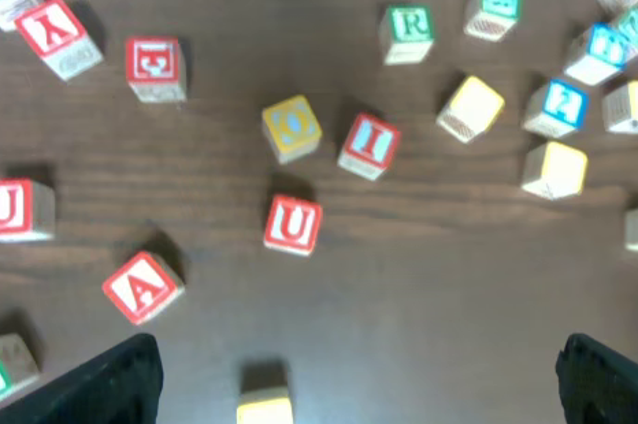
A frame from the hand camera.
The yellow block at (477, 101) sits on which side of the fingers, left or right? From what I can see, right.
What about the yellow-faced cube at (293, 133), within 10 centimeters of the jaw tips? No
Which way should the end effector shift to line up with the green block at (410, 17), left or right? Right!
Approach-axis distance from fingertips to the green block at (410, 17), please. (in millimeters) 266 millimeters in the pointing direction.
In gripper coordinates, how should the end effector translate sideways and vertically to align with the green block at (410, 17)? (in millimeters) The gripper should go 38 millimeters right and 53 millimeters up.
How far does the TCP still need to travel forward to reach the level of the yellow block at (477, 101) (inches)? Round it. 9 inches more.
